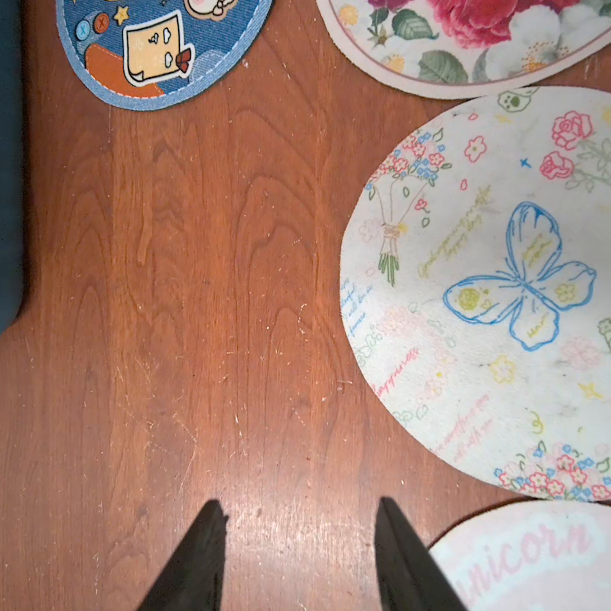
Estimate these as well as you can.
- Could you estimate how far the unicorn coaster at (591, 579) is from the fingertips of the gripper?
- 6.3 inches.
